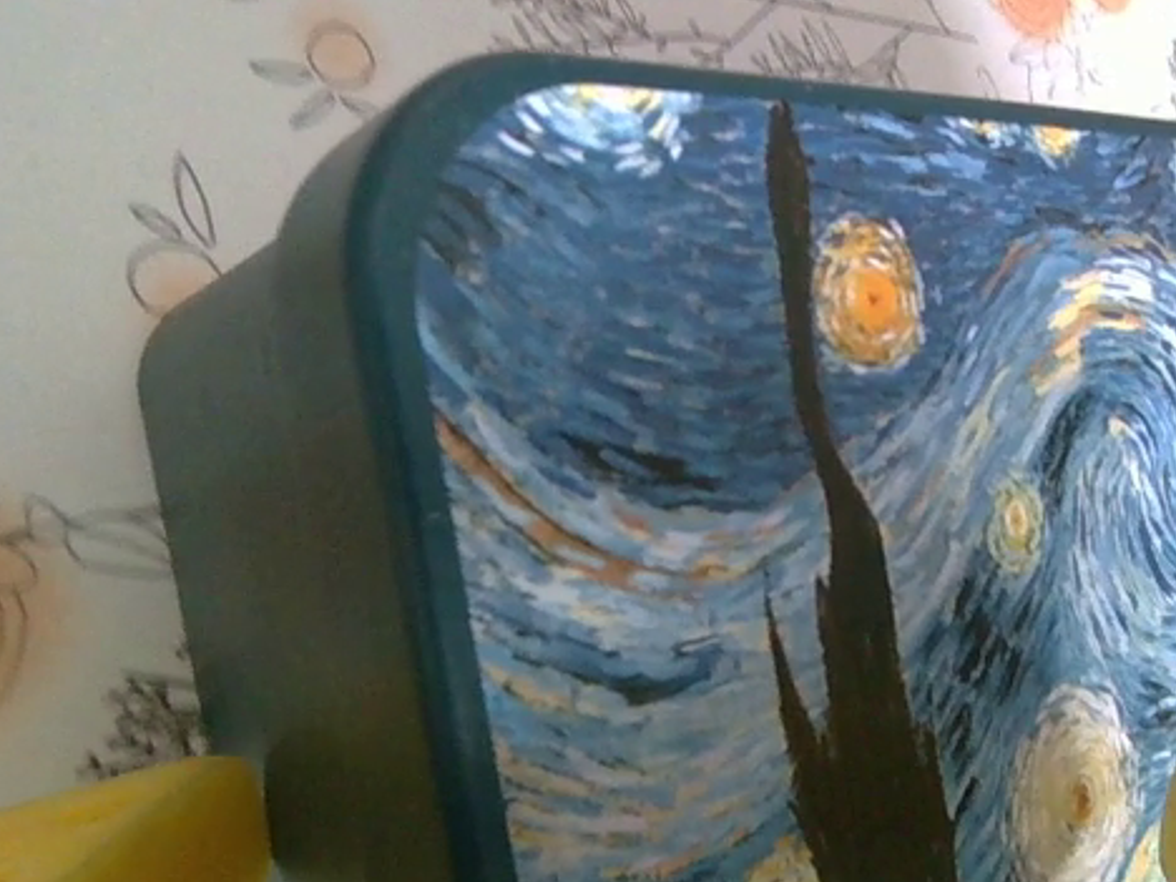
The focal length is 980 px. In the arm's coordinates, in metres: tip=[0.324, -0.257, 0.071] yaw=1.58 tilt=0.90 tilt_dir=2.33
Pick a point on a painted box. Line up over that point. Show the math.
Painted box: at (928, 408)
Spot straight below the gripper: (751, 794)
Gap right in the image ≈ 0.000 m
Gap up in the image ≈ 0.035 m
Image right, in the arm's axes = (cos(yaw), sin(yaw)) = (cos(1.58), sin(1.58)) = (-0.009, 1.000)
Image up, in the arm's axes = (-sin(yaw), cos(yaw)) = (-1.000, -0.009)
Move = gap right × image right + gap up × image up = 0.000 × (-0.009, 1.000) + 0.035 × (-1.000, -0.009) = (-0.035, 0.000) m
Goal = tip + move = (0.324, -0.257) + (-0.035, 0.000) = (0.289, -0.257) m
Distance to move = √((-0.035)² + 0.000²) = 0.035 m
Lined up to begin with (within 0.02 m)? 0.035 ≥ 0.02, so no
